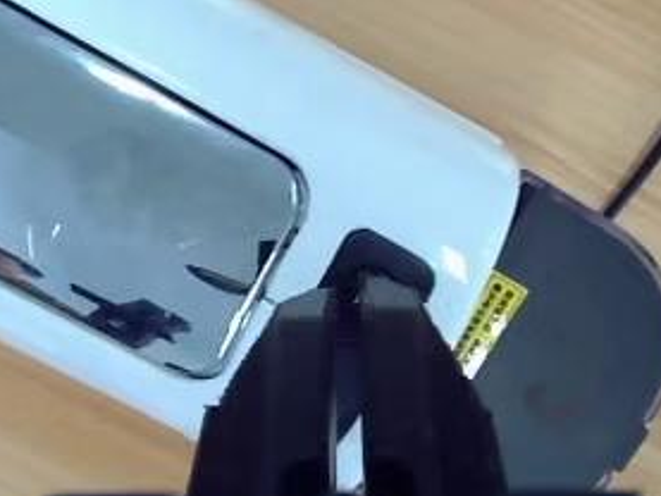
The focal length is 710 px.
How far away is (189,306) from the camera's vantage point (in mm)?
142

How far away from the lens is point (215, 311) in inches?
5.56

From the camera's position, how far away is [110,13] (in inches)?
5.71

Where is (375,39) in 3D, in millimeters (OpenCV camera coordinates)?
(22, -98, 349)

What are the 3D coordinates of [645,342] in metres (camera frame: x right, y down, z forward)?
(0.086, 0.026, 0.190)

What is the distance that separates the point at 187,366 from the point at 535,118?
0.256 meters

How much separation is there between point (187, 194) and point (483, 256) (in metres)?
0.060

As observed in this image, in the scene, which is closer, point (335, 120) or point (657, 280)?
point (335, 120)

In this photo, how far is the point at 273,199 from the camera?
0.457 ft

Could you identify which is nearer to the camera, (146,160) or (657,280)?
(146,160)

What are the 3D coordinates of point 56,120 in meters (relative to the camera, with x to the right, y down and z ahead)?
(-0.052, -0.024, 0.139)

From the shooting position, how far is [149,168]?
0.456ft

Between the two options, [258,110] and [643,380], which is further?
[643,380]

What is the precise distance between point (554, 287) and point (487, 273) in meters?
0.053

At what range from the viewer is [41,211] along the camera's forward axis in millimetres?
141

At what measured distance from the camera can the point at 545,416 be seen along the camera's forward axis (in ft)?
0.637

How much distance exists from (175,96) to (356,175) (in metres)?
0.038

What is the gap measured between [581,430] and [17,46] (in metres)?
0.166

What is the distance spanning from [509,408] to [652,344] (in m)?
0.043

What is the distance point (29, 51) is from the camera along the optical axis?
140 millimetres

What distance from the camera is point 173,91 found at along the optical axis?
0.141 metres
